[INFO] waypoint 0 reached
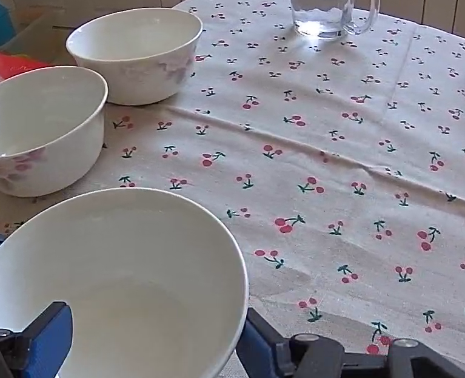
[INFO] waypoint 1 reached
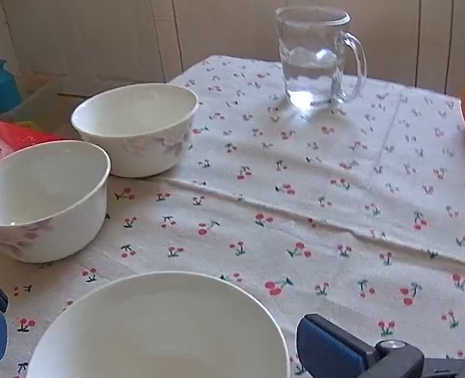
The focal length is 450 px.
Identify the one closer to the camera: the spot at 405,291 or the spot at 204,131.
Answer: The spot at 405,291
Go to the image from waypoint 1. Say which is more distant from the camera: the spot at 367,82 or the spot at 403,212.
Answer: The spot at 367,82
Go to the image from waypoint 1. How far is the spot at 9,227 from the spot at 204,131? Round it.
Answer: 9 inches
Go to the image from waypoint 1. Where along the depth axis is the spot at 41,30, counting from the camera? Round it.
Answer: 64 inches
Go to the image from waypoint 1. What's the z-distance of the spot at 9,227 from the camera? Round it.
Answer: 10 inches
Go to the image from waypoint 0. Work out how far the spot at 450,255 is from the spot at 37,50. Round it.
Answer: 64 inches
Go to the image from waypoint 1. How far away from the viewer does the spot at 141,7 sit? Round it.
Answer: 55 inches
